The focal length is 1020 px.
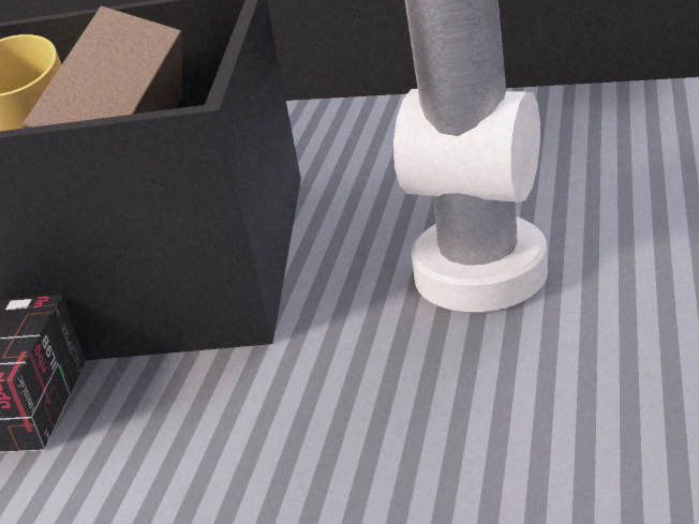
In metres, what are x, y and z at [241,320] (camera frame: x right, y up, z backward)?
(-0.091, -0.050, -0.862)

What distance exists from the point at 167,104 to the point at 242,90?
13.8 centimetres

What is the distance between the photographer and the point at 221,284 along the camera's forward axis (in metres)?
0.843

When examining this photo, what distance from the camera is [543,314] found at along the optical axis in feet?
2.808

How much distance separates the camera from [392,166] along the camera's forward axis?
3.671 feet

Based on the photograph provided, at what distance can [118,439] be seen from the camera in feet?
2.614

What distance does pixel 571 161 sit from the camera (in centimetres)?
107.0

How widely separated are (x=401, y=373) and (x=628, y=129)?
45.4cm

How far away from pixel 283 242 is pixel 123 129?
0.248 meters

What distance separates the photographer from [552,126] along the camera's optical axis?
1142 mm

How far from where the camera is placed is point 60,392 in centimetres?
83.5

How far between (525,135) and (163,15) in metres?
0.408

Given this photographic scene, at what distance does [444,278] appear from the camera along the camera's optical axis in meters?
0.862

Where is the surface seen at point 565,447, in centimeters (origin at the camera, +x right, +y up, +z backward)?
(15.1, -13.0, -72.3)

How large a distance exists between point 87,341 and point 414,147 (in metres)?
0.329

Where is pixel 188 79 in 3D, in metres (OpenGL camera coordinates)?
(-0.167, 0.189, -1.053)

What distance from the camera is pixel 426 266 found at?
87.8 centimetres
